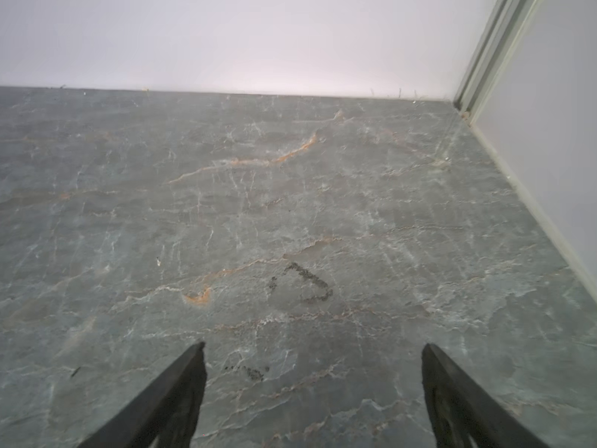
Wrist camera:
Range to point (101, 407)? I need it in centimeters. Reply in plain English.
Maybe 15.3 centimetres.
Tell me if point (477, 432) is nearer to the camera than 12 centimetres.
yes
Which is nearer to us in this shot, point (149, 189) or point (109, 340)? Reply in plain English.
Should be point (109, 340).
What's nearer the camera in this picture, point (528, 369) or point (199, 155)? Reply in plain English.
Point (528, 369) is the nearer one.
Give an estimate of the distance between point (199, 155) and point (590, 322). I need it in centimeters. Reply in plain English.
Approximately 37.4 centimetres.
Depth to point (590, 322), please. I need it in centimeters. Reply in plain English.
Somewhere near 17.4 centimetres.
If you measured straight from point (149, 189) to point (528, 369) with a ruler, what would you get? I need it in centimeters. Reply in plain English.
It comes to 33.6 centimetres.
